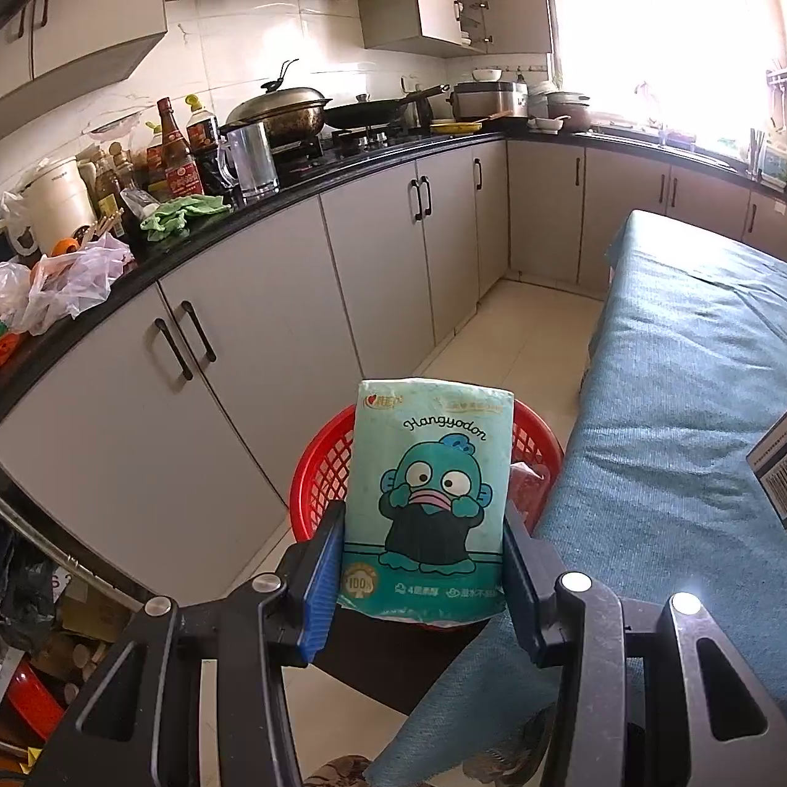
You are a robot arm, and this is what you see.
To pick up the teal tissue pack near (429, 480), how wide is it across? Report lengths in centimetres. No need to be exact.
Roughly 5cm.
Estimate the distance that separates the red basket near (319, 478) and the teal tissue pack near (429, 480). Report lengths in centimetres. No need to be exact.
Roughly 22cm.
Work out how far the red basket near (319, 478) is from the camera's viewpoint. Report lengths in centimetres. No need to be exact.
Roughly 31cm.
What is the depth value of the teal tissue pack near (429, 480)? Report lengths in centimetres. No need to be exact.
Roughly 11cm.
